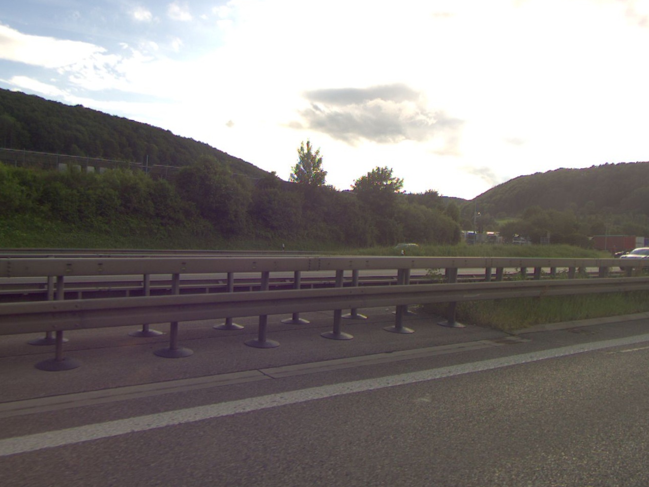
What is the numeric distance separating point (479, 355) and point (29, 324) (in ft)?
17.9

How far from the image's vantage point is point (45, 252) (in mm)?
6280

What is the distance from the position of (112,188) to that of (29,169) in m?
6.21

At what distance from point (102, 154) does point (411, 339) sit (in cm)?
4175

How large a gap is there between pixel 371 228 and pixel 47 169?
109 feet

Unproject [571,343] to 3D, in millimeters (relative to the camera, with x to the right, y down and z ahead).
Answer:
(3665, 1433, 7978)

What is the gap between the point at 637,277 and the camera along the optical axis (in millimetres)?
13186

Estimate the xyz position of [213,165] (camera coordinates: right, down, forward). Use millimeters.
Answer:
(-10452, -7079, 46024)

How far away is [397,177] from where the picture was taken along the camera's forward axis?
61.8 m

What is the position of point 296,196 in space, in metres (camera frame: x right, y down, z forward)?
(-2.91, -4.63, 50.93)

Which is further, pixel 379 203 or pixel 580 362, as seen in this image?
pixel 379 203

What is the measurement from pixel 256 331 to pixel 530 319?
209 inches

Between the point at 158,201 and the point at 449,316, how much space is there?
3587 centimetres

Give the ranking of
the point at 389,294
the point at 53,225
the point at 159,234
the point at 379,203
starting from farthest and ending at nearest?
1. the point at 379,203
2. the point at 159,234
3. the point at 53,225
4. the point at 389,294

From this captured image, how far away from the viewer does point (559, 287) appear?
10935 millimetres

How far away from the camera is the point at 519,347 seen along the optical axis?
7.55 m

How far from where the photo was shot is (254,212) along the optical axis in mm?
48515

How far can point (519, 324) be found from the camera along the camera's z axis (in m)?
9.30

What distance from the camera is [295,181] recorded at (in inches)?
2182

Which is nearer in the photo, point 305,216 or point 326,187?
point 305,216

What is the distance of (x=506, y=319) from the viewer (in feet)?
30.7

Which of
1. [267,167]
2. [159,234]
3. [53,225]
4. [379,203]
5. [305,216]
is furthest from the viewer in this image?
[379,203]

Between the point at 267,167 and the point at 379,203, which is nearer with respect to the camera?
the point at 267,167
